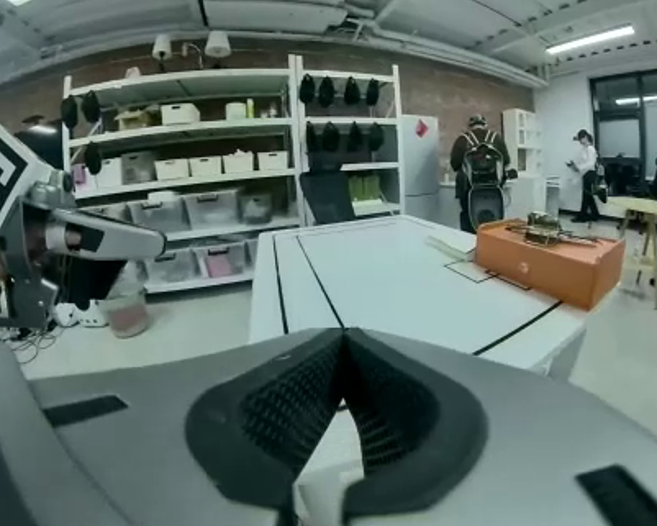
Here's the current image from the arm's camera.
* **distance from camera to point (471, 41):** 7.7 ft.
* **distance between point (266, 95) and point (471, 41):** 10.4 ft.
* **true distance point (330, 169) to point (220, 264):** 3.9 ft.
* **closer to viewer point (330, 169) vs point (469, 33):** Point (330, 169).
